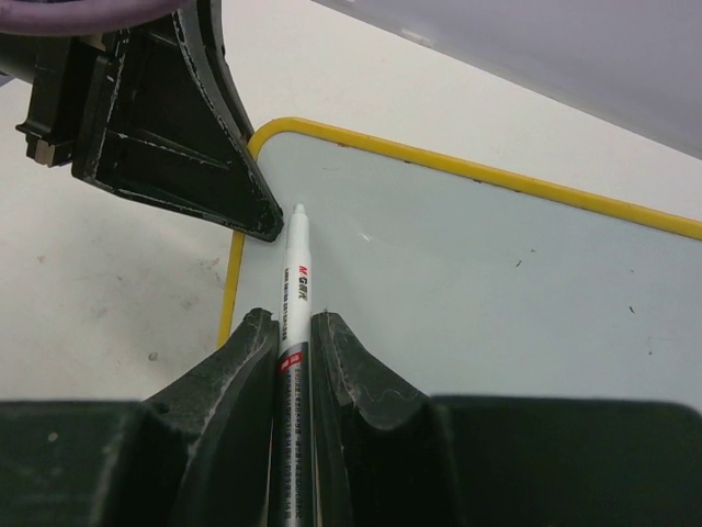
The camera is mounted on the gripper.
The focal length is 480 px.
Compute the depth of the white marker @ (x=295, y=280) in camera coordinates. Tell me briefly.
The estimated depth of the white marker @ (x=295, y=280) from the camera is 0.150 metres.
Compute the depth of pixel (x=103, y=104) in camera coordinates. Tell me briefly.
The estimated depth of pixel (x=103, y=104) from the camera is 0.166 metres.
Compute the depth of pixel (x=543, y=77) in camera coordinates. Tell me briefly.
The estimated depth of pixel (x=543, y=77) from the camera is 0.562 metres.
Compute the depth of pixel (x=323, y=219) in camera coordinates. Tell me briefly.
The estimated depth of pixel (x=323, y=219) from the camera is 0.203 metres.
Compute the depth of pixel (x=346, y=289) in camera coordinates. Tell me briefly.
The estimated depth of pixel (x=346, y=289) from the camera is 0.216 metres.
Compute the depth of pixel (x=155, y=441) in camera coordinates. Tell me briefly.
The estimated depth of pixel (x=155, y=441) from the camera is 0.035 metres.
